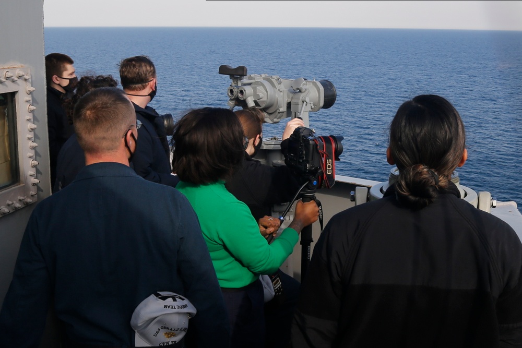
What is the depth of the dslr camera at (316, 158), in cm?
233.6
